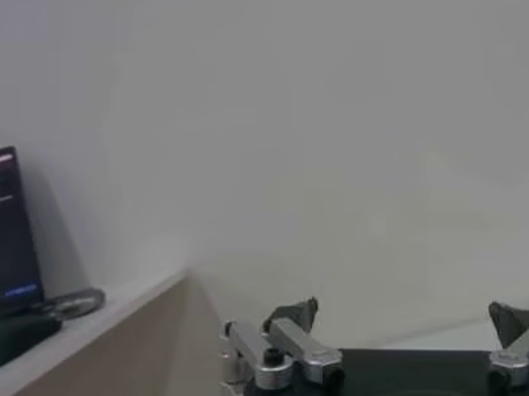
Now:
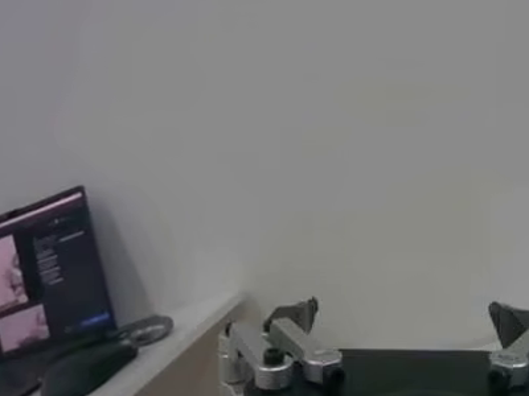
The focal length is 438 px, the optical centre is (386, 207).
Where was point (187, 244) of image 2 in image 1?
[128, 216]
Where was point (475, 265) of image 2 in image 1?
[423, 255]
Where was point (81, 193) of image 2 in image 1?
[11, 155]
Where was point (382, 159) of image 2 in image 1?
[337, 141]
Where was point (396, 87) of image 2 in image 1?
[355, 70]
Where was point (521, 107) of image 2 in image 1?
[478, 100]
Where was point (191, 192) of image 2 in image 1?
[135, 161]
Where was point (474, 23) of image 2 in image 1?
[437, 11]
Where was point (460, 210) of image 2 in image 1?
[412, 199]
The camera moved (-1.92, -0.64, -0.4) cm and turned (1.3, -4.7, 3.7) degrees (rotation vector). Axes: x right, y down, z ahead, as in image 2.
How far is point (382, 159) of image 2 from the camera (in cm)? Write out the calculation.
In image 1: (337, 141)
Lens distortion: small
With the camera's turn undone = (337, 141) rotated by (-1.3, 4.7, -3.7) degrees = (369, 154)
Shift in x = 369 - 382 = -13 px
Pixels from centre = 369 - 386 = -17 px
Depth = (focal length · move right - pixels from centre · move ahead) / shift = (438 · (-1.92) - (-17) · (-0.4)) / (-13) = (-840.96 - 6.8) / (-13) = -847.76 / (-13) = 65.2 cm
